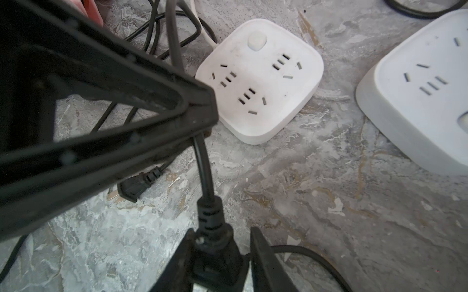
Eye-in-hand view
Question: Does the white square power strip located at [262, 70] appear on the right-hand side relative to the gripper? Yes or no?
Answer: Yes

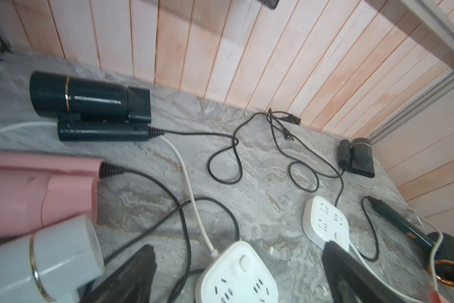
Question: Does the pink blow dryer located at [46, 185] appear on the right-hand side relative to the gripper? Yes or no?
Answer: No

